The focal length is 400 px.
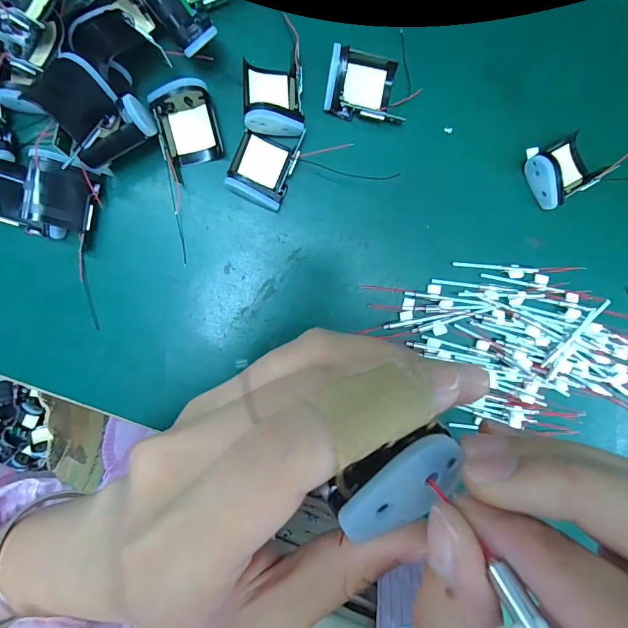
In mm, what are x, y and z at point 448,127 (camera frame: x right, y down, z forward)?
(89, -123, 262)

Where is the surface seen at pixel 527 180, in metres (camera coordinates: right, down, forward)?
(0.142, -0.089, 0.265)

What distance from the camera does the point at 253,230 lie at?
0.259 metres

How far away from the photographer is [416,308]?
270 millimetres

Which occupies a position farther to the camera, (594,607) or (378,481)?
(378,481)

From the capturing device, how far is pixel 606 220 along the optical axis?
0.270 m

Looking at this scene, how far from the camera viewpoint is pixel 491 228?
26.9 cm

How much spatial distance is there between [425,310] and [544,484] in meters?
0.191

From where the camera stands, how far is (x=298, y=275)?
0.265 m

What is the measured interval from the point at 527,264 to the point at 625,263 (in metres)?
0.073

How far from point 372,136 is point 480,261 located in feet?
0.364

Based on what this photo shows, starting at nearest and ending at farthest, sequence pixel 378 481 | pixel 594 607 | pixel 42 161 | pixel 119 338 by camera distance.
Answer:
1. pixel 594 607
2. pixel 378 481
3. pixel 42 161
4. pixel 119 338

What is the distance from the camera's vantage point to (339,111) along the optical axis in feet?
0.823

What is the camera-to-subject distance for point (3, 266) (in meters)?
0.252

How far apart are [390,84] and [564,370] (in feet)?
0.729

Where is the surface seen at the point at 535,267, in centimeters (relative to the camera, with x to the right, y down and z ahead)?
(15.3, -3.2, 27.4)

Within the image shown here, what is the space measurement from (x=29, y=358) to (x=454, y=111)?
0.317 m

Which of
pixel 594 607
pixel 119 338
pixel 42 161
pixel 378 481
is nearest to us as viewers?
pixel 594 607

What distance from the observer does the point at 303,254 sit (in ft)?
0.864

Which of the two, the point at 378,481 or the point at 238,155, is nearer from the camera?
the point at 378,481

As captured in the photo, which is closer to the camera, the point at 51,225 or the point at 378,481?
the point at 378,481

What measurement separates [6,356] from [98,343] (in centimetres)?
5.6

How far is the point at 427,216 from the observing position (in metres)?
0.267
